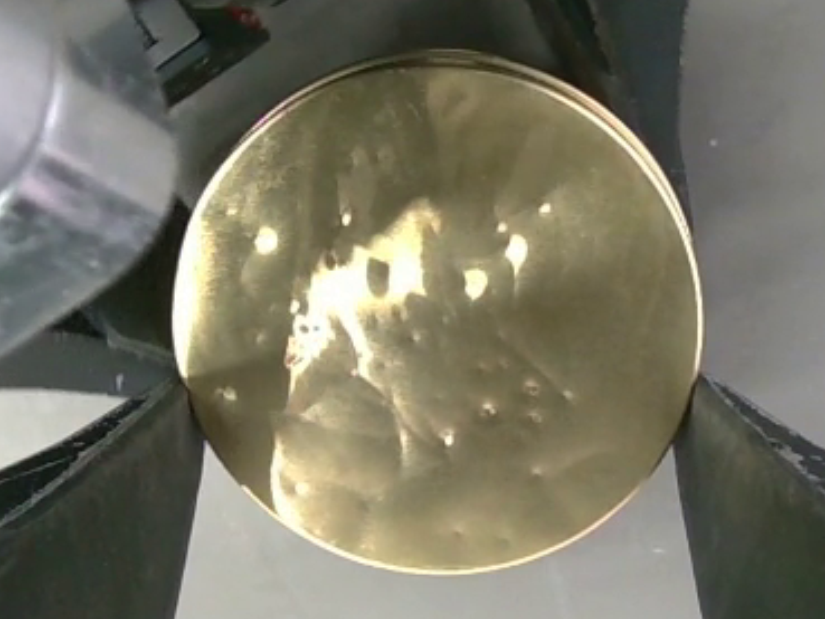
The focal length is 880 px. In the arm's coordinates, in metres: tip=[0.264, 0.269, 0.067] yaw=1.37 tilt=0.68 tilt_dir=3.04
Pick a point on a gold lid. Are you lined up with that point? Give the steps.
Gold lid: at (437, 309)
Going straight down, the gripper lands at: (442, 396)
Error right in the image ~ 0.000 m
Error up in the image ~ 0.018 m
Image right, in the arm's axes = (cos(yaw), sin(yaw)) = (cos(1.37), sin(1.37)) = (0.199, 0.980)
Image up, in the arm's axes = (-sin(yaw), cos(yaw)) = (-0.980, 0.199)
Move = error right * image right + error up * image up = 0.000 * (0.199, 0.980) + 0.018 * (-0.980, 0.199) = (-0.018, 0.004) m
Goal = tip + move = (0.264, 0.269) + (-0.018, 0.004) = (0.246, 0.273) m
Distance to move = sqrt((-0.018)**2 + 0.004**2) = 0.018 m
Lined up (within 0.02 m)? 0.018 < 0.02, so yes
